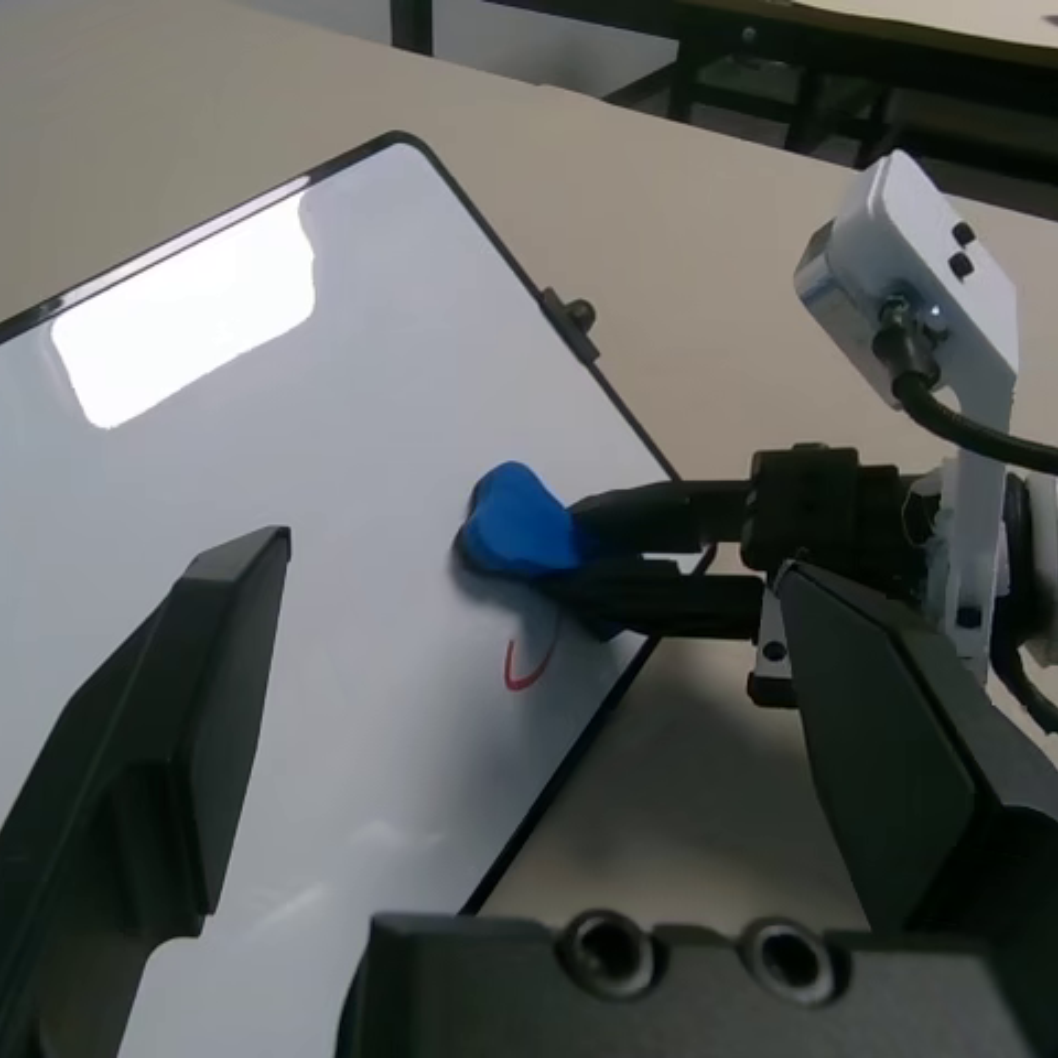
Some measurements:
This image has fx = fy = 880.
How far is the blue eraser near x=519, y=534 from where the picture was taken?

Approximately 30.9 cm

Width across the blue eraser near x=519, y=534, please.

Approximately 4.1 cm

